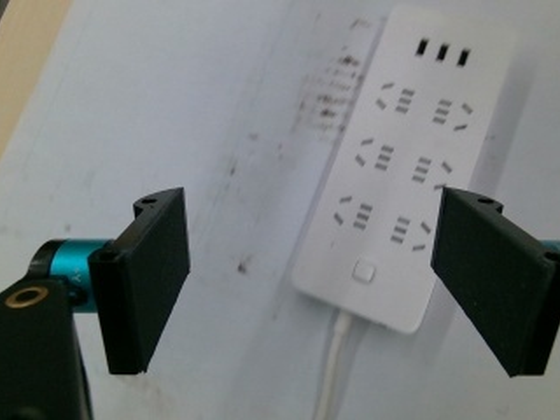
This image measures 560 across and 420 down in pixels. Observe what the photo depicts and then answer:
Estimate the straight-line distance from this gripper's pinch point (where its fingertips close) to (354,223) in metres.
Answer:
0.143

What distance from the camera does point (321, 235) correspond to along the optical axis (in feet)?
0.829

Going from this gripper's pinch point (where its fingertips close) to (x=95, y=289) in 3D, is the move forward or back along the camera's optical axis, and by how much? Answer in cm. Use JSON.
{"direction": "back", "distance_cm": 3.9}

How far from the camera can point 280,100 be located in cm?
30.3

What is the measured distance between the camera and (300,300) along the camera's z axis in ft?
0.906

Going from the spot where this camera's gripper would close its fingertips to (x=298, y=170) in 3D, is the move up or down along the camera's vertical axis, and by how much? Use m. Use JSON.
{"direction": "up", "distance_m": 0.038}

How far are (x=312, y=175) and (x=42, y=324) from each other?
24.1 cm

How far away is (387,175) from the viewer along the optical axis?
0.826 ft

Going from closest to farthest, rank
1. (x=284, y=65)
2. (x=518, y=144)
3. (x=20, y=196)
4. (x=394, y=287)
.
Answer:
(x=394, y=287)
(x=518, y=144)
(x=284, y=65)
(x=20, y=196)

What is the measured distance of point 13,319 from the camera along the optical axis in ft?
0.203

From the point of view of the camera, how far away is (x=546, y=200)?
0.853 feet

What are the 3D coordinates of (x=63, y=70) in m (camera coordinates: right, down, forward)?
(-0.196, -0.126, 0.341)

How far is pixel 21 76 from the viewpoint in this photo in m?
0.354

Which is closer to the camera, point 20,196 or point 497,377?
point 497,377

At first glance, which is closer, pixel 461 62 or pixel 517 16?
pixel 461 62

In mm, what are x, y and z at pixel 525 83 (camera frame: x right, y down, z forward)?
(178, -92, 274)

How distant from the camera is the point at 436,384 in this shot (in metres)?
0.254

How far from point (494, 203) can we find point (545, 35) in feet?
0.845

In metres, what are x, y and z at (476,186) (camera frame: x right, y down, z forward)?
(0.140, -0.017, 0.269)

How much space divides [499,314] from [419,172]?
177 millimetres

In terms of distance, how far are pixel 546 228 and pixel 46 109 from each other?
41.3cm

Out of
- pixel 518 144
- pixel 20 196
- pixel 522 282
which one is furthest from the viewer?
pixel 20 196

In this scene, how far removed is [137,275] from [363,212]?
192 mm

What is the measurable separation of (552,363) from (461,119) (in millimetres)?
169

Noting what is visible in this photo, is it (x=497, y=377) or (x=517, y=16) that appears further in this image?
(x=517, y=16)

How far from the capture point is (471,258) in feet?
0.314

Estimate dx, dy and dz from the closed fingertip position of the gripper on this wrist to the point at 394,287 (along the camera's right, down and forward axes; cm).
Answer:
(6.3, 4.2, 12.7)
